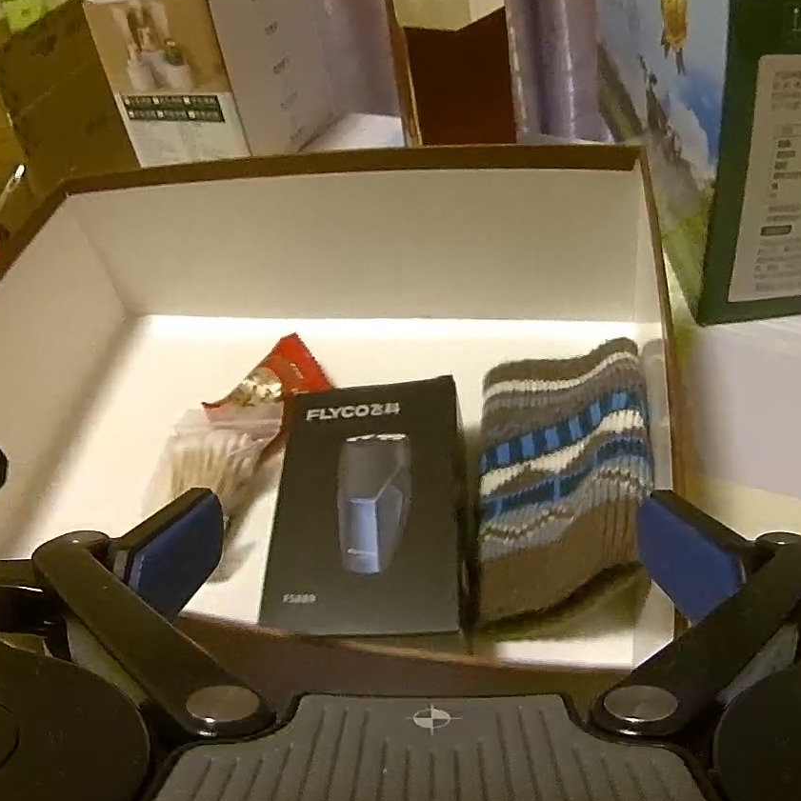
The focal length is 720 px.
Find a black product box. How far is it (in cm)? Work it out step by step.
Position in the image: (371, 522)
Edges: (278, 498), (467, 514)
Span in pixels = √((467 − 278)² + (514 − 498)²) = 190 px
Physical span ≈ 8.1 cm
Distance = focal length × physical span ÷ span in pixels = 720 × 8.1 ÷ 190 = 30.7 cm
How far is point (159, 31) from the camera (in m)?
0.48
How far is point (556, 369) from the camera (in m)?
0.35
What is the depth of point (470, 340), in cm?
40.6
